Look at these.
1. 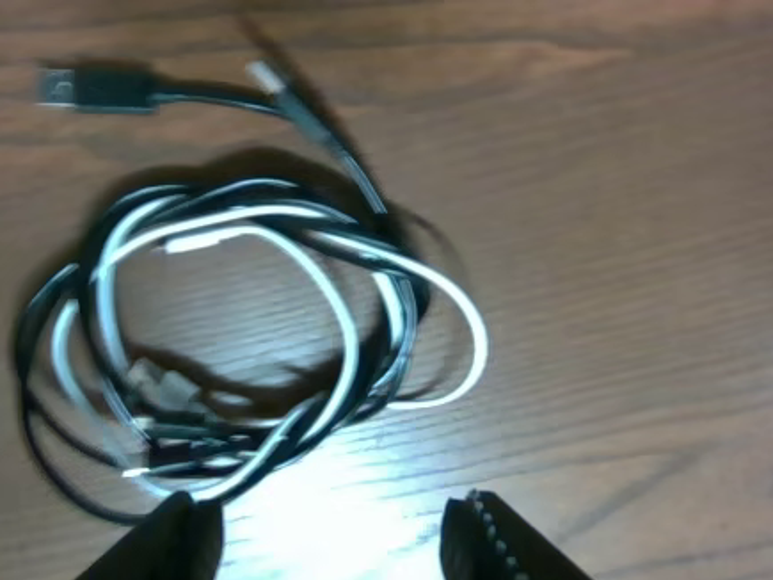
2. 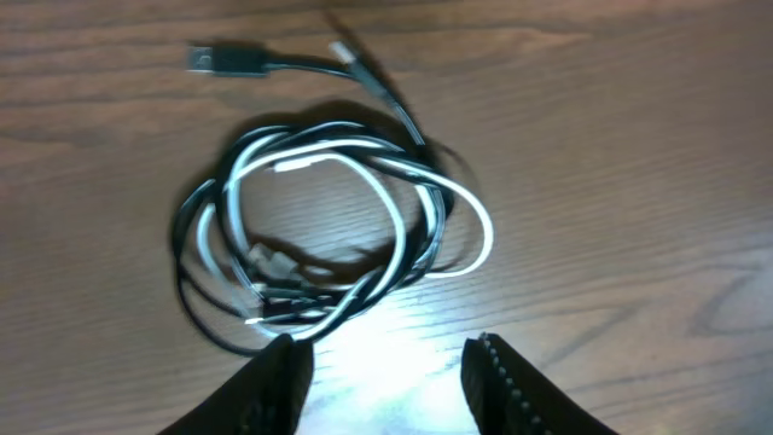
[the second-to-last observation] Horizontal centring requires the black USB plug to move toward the right.
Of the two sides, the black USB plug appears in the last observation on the left.
